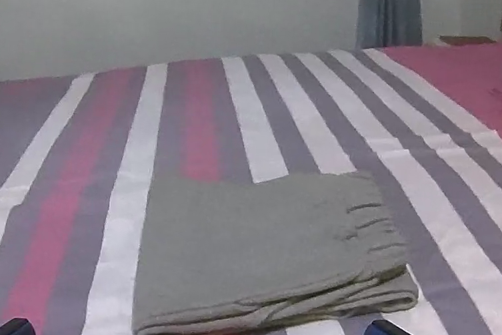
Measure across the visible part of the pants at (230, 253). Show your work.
Real span ~ 27.7 cm
Opposite edges: (137, 269), (397, 226)
Span in pixels = sqrt((397 - 137)**2 + (269 - 226)**2) = 264 px
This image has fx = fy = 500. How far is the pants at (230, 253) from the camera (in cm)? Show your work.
Depth = focal length * real span / span in pixels = 500 * 27.7 / 264 = 52.5 cm
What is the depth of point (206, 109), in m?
1.008
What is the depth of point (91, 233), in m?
0.634
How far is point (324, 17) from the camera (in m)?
1.978
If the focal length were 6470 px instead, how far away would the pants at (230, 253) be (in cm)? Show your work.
Depth = focal length * real span / span in pixels = 6470 * 27.7 / 264 = 678.9 cm
